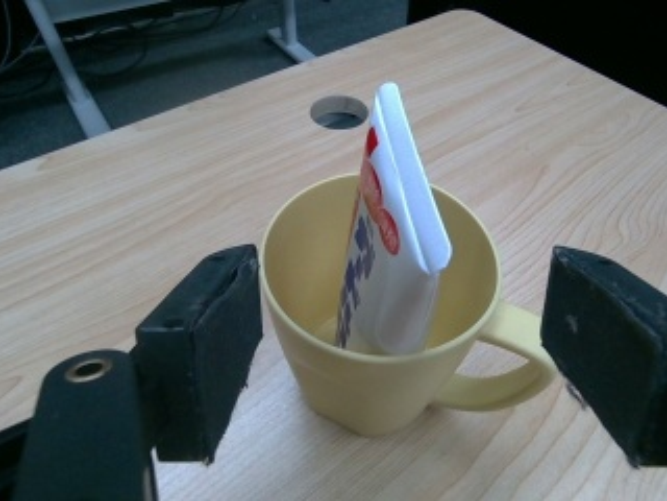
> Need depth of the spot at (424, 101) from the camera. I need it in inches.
15.6 inches.
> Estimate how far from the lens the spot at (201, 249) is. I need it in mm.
Approximately 293 millimetres.
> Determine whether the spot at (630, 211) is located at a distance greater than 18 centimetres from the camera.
Yes.
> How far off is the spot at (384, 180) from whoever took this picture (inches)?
4.3 inches, roughly.
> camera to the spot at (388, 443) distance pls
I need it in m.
0.218 metres or so.
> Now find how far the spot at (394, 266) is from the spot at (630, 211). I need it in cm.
About 29.1 centimetres apart.
